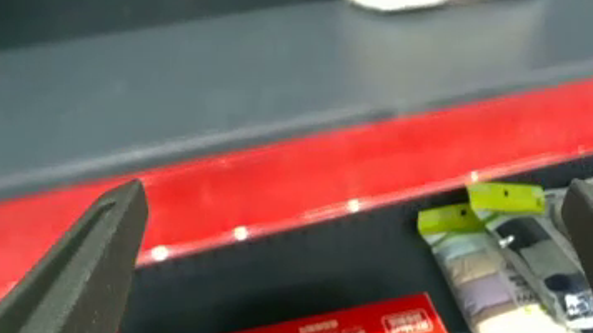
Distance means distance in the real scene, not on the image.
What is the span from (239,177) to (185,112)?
0.047 metres

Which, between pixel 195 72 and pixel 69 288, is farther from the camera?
pixel 195 72

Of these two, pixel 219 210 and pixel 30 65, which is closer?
pixel 219 210

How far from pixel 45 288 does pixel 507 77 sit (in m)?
0.254

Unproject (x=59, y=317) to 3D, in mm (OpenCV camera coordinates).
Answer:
(-38, 24, 87)

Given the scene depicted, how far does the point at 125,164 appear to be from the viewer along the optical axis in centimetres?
23.6

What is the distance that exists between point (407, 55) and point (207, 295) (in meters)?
0.487

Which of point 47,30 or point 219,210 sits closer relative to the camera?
point 219,210

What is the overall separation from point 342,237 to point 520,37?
0.483 m

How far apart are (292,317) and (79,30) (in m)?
0.434

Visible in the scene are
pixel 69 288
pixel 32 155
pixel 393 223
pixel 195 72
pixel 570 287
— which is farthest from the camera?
pixel 393 223

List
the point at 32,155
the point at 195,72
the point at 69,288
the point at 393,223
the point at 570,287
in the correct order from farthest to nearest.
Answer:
the point at 393,223 > the point at 570,287 > the point at 195,72 > the point at 32,155 > the point at 69,288

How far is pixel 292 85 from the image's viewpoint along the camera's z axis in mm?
288

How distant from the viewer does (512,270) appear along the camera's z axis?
66.9cm

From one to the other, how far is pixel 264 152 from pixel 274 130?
1.2 centimetres

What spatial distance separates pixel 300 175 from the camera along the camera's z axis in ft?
0.839

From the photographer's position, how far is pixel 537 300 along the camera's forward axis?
24.97 inches

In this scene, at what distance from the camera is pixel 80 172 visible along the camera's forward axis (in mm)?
232

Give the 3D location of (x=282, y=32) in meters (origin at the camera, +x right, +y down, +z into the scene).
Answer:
(-0.009, -0.081, 0.344)

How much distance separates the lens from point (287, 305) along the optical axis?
68.7 centimetres

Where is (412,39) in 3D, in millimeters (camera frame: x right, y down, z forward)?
(68, -74, 330)

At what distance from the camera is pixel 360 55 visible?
0.313 metres

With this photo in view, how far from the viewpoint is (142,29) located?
35.2 centimetres
